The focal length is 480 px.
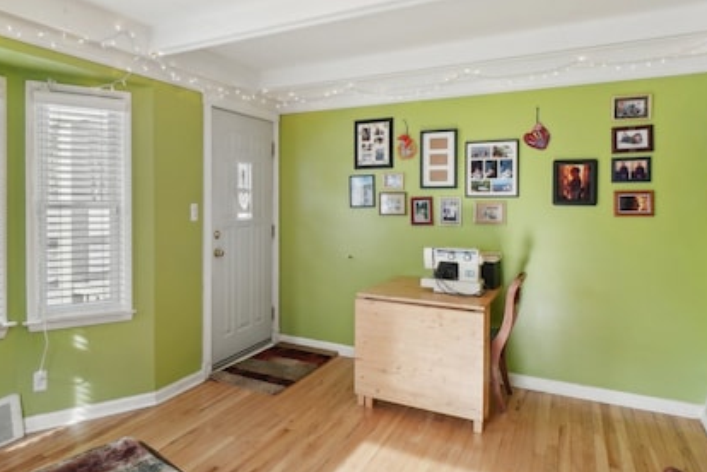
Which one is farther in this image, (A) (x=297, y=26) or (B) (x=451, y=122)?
(B) (x=451, y=122)

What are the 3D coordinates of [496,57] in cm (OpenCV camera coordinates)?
(93, -119, 326)

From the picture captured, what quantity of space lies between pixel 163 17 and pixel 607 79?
114 inches

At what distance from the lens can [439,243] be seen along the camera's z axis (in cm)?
394

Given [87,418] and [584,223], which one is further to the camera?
[584,223]

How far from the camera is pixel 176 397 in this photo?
10.9 ft

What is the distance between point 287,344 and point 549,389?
7.06 feet

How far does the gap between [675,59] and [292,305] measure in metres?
3.40

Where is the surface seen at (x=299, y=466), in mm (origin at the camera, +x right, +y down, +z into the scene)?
(-297, 1189, 2609)

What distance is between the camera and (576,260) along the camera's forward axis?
3.56 m

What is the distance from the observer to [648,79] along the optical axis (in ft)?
10.9

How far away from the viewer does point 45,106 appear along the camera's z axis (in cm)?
264

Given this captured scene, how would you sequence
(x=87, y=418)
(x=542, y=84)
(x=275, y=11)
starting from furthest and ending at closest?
(x=542, y=84), (x=87, y=418), (x=275, y=11)

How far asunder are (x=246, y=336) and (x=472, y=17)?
9.92 feet

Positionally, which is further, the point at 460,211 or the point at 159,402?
the point at 460,211

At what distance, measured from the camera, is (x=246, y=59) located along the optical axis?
3620 millimetres

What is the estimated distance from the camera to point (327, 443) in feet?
9.36

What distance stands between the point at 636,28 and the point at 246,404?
3.36m

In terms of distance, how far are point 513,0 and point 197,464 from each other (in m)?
2.99

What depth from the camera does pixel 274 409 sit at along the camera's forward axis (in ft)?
10.6

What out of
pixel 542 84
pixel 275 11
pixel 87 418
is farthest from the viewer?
pixel 542 84

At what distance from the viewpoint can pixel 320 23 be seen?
8.04 feet

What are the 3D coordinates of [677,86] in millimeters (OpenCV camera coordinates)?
(2020, -960, 3275)
